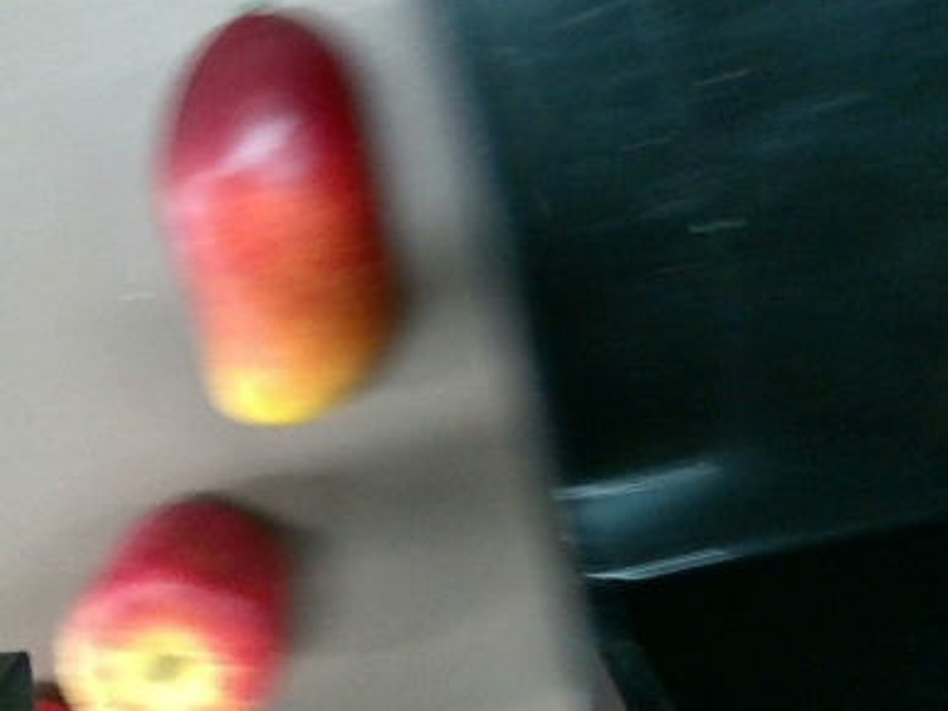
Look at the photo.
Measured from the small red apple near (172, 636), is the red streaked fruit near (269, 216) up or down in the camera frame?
Up.
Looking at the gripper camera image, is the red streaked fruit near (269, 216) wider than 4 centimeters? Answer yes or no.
Yes.
